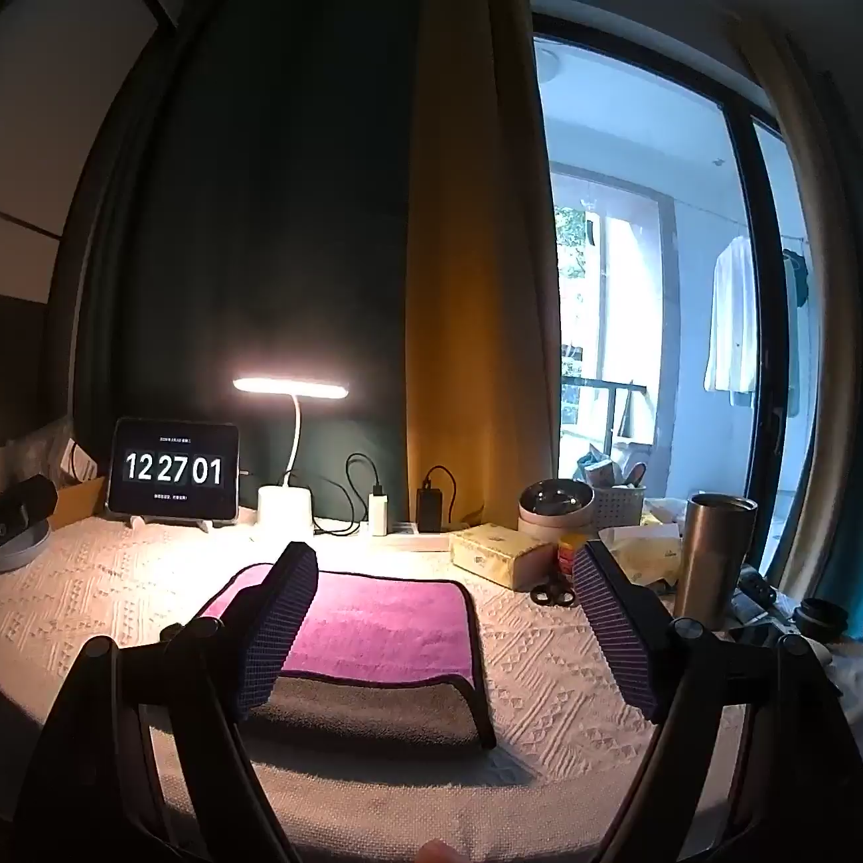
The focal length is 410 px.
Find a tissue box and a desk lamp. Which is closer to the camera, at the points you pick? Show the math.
Tissue box: at (492, 552), depth: about 53.3 cm
Desk lamp: at (283, 504), depth: about 63.7 cm
Depths: 53.3 < 63.7
Closer to the camera: tissue box
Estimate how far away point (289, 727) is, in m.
0.22
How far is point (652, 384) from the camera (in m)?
2.31
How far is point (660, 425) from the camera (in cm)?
226.8
